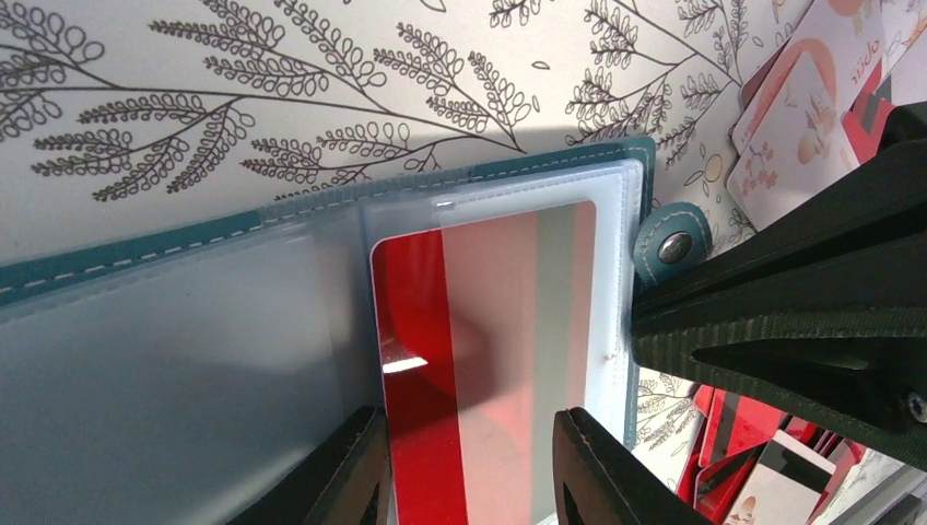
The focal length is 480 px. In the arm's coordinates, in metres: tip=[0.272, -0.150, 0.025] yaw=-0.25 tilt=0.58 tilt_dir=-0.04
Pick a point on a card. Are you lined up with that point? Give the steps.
Card: at (799, 155)
Where the gripper would land: (457, 414)
Error right in the picture: about 0.150 m
Error up in the picture: about 0.043 m
Picture right, in the arm's axes = (cos(yaw), sin(yaw)) = (cos(-0.25), sin(-0.25)) = (0.969, -0.247)
Picture up, in the arm's axes = (-sin(yaw), cos(yaw)) = (0.247, 0.969)
Move = error right * picture right + error up * picture up = 0.150 * (0.969, -0.247) + 0.043 * (0.247, 0.969) = (0.156, 0.005) m
Target = tip + move = (0.272, -0.150) + (0.156, 0.005) = (0.428, -0.145) m
Length of the move = sqrt(0.156^2 + 0.005^2) = 0.156 m
Lined up (within 0.02 m)? 0.156 >= 0.02, so no
